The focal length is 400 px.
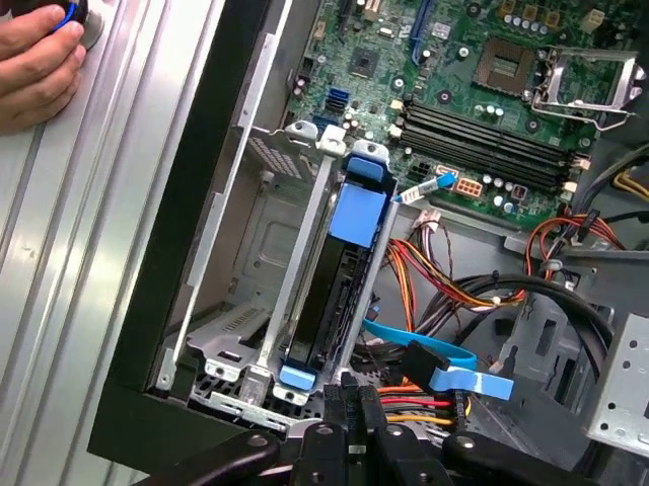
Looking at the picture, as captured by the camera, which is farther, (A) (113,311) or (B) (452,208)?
(A) (113,311)

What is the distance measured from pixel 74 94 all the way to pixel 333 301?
0.33m

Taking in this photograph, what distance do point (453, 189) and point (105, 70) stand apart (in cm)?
32.7

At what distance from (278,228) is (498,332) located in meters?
0.21

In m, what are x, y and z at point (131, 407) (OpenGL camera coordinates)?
(-0.089, -0.073, -0.182)

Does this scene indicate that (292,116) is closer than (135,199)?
Yes

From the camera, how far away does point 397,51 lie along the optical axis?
333mm

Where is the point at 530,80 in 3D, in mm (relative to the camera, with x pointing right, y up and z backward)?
(170, 139, -328)

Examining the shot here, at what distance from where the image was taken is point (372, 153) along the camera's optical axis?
19.0 centimetres

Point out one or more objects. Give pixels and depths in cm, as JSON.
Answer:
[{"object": "tabletop", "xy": [91, 254], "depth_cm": 36.5}, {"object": "circuit board", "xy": [477, 101], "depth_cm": 33.1}, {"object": "disk", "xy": [340, 273], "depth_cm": 19.9}]

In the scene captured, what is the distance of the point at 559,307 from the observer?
0.937 ft

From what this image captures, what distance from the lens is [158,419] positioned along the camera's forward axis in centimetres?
18.2

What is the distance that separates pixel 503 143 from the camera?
324mm

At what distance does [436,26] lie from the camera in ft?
1.09

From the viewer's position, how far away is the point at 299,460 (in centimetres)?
9.2

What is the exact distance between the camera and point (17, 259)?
367 mm

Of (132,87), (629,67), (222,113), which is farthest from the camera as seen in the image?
(132,87)

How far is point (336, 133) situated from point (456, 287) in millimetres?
137
